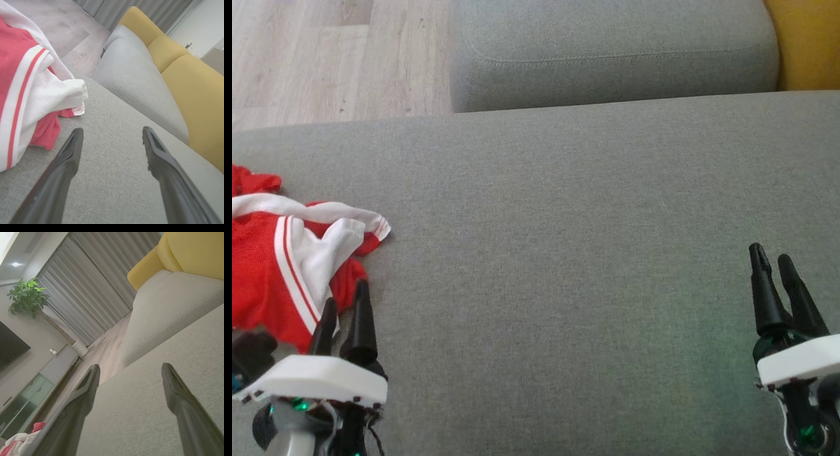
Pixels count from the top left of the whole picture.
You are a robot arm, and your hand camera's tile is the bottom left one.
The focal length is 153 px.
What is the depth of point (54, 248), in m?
3.285
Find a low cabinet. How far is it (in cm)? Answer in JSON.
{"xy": [35, 394], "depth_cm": 217.4}
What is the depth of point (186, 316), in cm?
59.1
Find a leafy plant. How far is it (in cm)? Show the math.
Position in the image: (27, 295)
Opposite edges: (12, 314), (39, 285)
Size in pixels = sqrt((39 - 12)^2 + (314 - 285)^2) = 40 px
Physical size ≈ 81.7 cm
Depth = focal length * physical size / size in pixels = 153 * 81.7 / 40 = 312.5 cm
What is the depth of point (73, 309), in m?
3.990
